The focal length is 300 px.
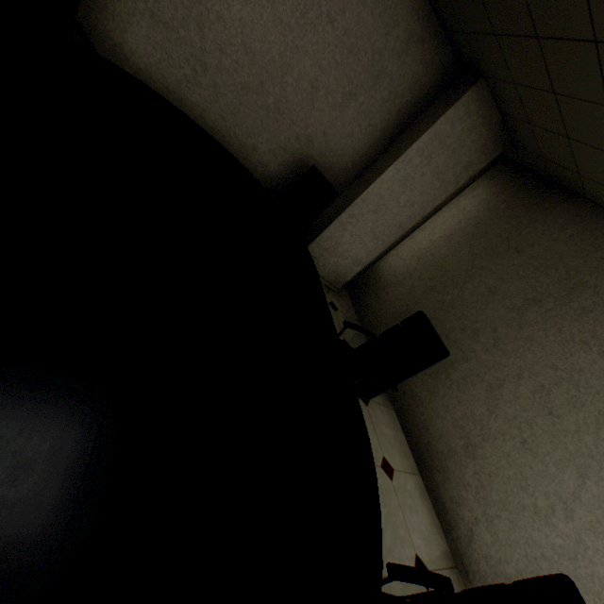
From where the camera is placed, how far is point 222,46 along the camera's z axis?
302 centimetres

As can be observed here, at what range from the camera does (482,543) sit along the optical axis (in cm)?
266

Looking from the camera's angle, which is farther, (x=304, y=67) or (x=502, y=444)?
(x=304, y=67)

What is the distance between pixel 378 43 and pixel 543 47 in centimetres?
162

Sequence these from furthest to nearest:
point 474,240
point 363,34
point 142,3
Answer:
point 474,240 > point 363,34 > point 142,3

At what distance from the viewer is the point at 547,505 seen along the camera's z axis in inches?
97.4

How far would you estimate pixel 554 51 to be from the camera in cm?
216

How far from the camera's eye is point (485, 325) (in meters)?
3.45

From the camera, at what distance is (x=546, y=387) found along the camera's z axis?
2809 mm

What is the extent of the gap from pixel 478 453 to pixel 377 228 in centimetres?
293

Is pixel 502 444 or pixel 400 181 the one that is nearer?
pixel 502 444

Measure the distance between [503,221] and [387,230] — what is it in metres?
1.43

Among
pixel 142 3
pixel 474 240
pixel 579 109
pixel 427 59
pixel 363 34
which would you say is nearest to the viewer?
pixel 579 109

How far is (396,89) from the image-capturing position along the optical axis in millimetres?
3508

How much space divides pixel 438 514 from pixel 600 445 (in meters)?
1.52

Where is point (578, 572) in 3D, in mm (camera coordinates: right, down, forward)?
(2030, 1981, 2213)

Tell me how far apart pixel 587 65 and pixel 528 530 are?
3497mm

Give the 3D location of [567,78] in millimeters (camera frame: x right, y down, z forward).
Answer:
(1976, -1660, 2246)

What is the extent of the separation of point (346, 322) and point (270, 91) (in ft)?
8.87

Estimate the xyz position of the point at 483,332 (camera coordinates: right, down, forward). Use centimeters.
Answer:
(206, 35, 343)

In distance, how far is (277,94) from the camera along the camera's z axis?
337 cm

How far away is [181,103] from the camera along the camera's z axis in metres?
3.28

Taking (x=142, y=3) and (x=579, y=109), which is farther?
(x=142, y=3)
